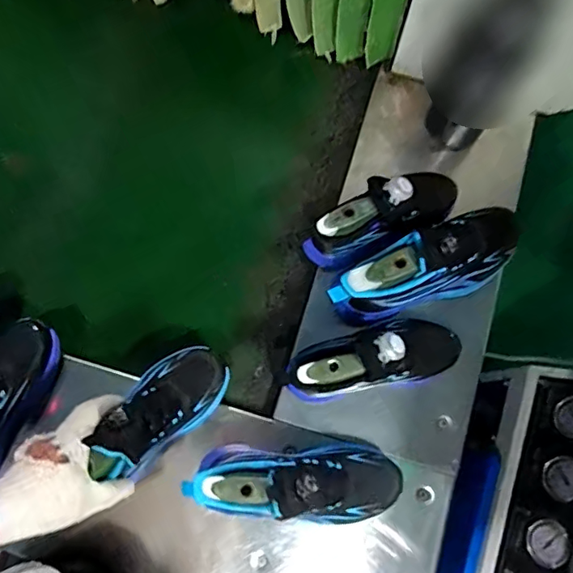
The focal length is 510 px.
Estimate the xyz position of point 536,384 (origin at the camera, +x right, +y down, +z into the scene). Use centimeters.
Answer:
(35.6, 14.0, 72.5)

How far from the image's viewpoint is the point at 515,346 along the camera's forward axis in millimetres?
1288

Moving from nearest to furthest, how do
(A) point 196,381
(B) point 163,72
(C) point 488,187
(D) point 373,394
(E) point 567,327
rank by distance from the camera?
(A) point 196,381
(D) point 373,394
(C) point 488,187
(B) point 163,72
(E) point 567,327

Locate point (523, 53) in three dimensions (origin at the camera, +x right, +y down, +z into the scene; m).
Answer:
(0.283, -0.279, 0.607)

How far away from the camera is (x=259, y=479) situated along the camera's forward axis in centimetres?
52.7

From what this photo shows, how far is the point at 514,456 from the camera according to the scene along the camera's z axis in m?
0.71

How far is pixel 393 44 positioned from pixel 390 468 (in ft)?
1.83

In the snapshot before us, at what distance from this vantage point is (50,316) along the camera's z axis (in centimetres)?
68.5

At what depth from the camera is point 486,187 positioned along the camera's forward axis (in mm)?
748

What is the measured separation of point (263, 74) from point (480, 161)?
36.1cm

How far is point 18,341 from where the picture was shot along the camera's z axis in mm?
631

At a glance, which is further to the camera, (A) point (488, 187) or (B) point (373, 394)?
(A) point (488, 187)

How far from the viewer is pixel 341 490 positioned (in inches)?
22.01

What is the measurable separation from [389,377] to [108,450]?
31.5cm

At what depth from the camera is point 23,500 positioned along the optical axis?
473 millimetres

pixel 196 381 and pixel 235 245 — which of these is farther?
pixel 235 245

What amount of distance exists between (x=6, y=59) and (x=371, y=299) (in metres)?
0.71

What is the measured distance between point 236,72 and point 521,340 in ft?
3.12

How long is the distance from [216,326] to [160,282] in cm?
9.9

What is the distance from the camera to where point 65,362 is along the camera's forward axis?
2.175 feet

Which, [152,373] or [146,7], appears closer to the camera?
[152,373]

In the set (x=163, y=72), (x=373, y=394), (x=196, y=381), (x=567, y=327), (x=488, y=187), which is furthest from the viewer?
(x=567, y=327)

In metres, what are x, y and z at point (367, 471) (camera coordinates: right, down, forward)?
(0.091, 0.208, 0.572)
